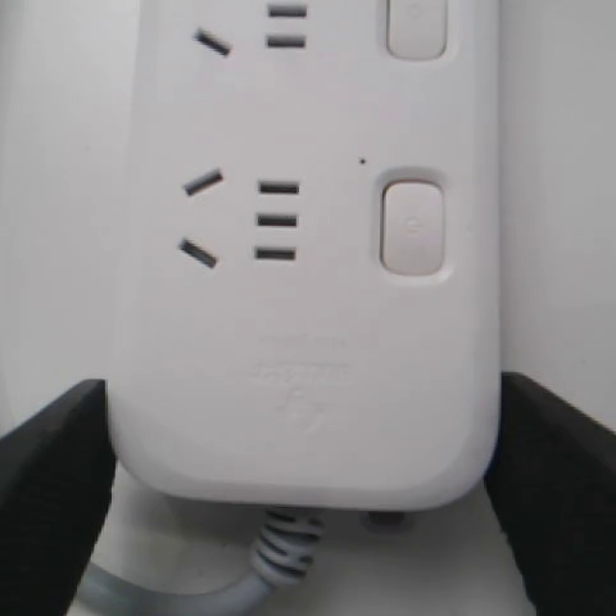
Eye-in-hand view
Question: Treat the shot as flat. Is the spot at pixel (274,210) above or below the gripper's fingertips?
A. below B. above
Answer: B

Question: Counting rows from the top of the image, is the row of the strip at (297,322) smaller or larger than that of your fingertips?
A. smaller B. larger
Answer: A

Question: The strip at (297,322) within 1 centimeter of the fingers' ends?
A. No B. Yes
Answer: A

